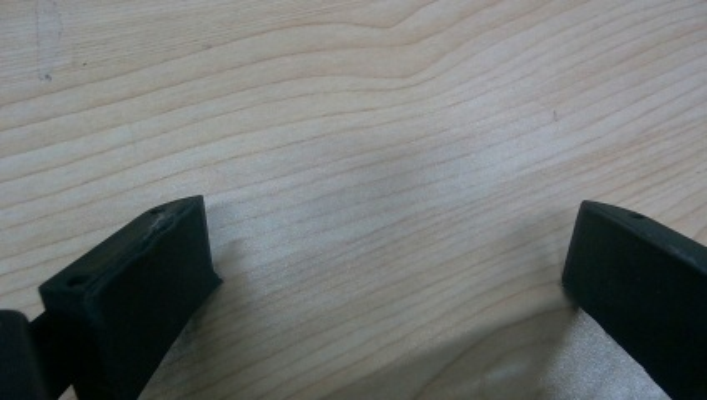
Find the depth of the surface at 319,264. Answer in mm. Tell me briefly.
Its depth is about 99 mm.

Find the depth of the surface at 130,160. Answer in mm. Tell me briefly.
Its depth is about 112 mm.

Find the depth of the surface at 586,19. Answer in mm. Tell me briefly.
Its depth is about 137 mm.

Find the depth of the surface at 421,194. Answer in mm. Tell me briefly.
Its depth is about 108 mm.

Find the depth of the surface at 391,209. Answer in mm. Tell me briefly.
Its depth is about 106 mm.

